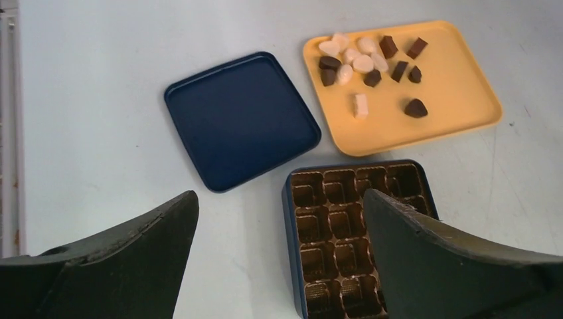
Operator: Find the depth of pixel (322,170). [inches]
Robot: roughly 14.3 in
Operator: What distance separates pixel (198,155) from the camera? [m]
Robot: roughly 0.404 m
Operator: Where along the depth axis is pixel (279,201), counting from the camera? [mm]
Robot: roughly 397 mm
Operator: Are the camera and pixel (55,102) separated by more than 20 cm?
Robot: yes
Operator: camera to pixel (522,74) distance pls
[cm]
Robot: roughly 52.5 cm
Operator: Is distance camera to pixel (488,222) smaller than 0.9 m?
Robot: yes
